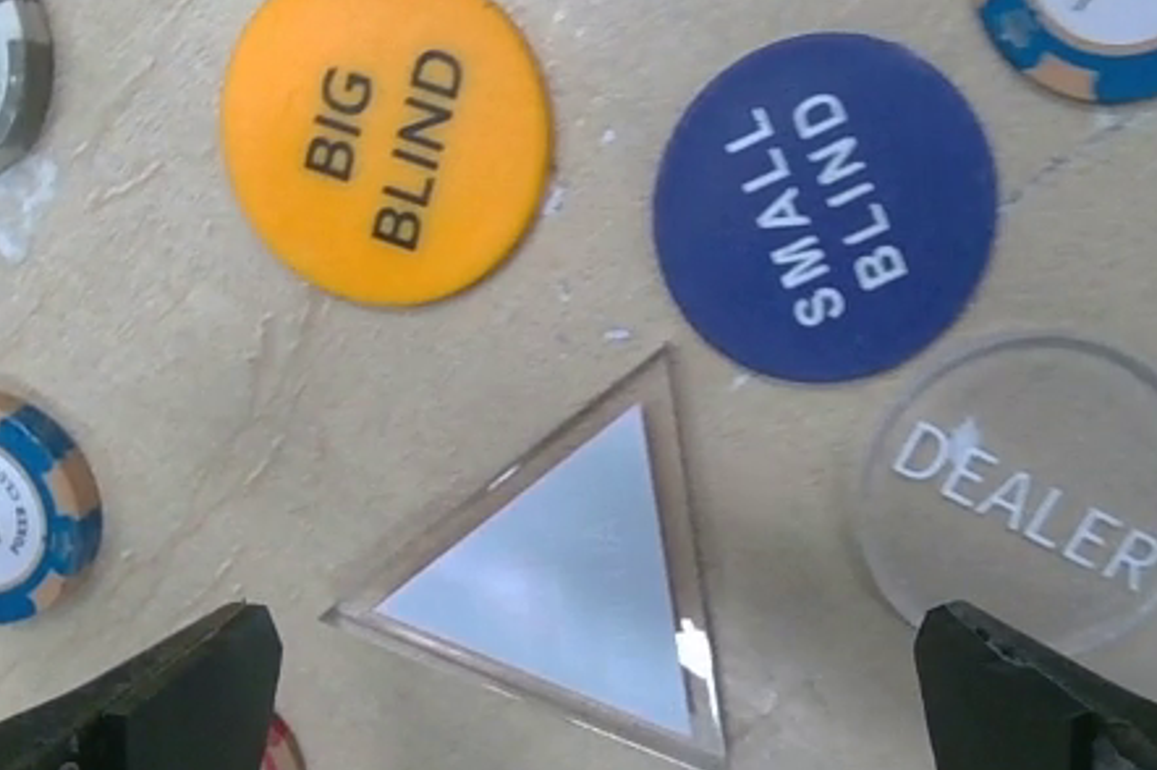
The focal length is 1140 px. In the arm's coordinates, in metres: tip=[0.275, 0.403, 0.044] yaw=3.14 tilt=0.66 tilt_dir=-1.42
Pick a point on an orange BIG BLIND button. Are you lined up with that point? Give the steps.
Orange BIG BLIND button: pixel (380, 111)
Spot straight below the gripper: (619, 561)
Gap right in the image ~ -0.033 m
Gap up in the image ~ 0.066 m
Image right, in the arm's axes = (cos(yaw), sin(yaw)) = (cos(3.14), sin(3.14)) = (-1.000, 0.002)
Image up, in the arm's axes = (-sin(yaw), cos(yaw)) = (-0.002, -1.000)
Move = gap right * image right + gap up * image up = -0.033 * (-1.000, 0.002) + 0.066 * (-0.002, -1.000) = (0.033, -0.066) m
Goal = tip + move = (0.275, 0.403) + (0.033, -0.066) = (0.308, 0.337) m
Distance to move = sqrt(0.033**2 + (-0.066)**2) = 0.074 m
Lined up (within 0.02 m)? 0.074 >= 0.02, so no
